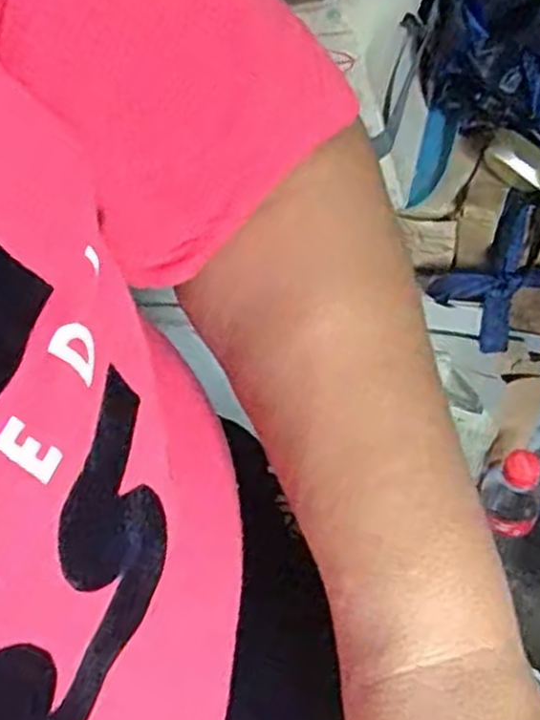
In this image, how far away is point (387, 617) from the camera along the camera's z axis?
202 millimetres

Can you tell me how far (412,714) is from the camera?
19.2 centimetres

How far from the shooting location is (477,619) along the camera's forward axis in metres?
0.204

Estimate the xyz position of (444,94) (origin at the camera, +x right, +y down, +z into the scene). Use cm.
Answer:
(13.0, -19.7, 54.0)

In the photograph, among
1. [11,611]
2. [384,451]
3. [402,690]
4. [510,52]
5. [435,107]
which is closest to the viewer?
[11,611]

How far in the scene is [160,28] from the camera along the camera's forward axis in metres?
0.195

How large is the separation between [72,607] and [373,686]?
8.7 cm

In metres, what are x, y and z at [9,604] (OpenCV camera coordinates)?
(-0.049, 0.046, 0.148)

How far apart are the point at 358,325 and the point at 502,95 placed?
34.9 cm

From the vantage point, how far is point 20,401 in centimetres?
15.3

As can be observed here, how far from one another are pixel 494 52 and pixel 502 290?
0.532 ft

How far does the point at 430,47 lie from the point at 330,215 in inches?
12.41

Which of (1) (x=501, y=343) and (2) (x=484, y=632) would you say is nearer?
(2) (x=484, y=632)

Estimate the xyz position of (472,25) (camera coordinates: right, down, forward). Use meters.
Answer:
(0.128, -0.211, 0.456)

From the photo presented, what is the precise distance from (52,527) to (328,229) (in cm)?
13.4

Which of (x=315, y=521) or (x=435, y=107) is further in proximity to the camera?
(x=435, y=107)

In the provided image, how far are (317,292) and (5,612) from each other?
129 millimetres

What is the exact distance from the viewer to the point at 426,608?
0.658 ft

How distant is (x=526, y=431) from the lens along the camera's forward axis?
2.044ft

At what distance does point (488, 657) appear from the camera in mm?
201

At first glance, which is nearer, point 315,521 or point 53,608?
point 53,608

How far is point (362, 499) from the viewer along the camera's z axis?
21.5 centimetres

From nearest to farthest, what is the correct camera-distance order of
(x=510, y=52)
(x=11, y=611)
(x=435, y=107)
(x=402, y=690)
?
(x=11, y=611)
(x=402, y=690)
(x=510, y=52)
(x=435, y=107)
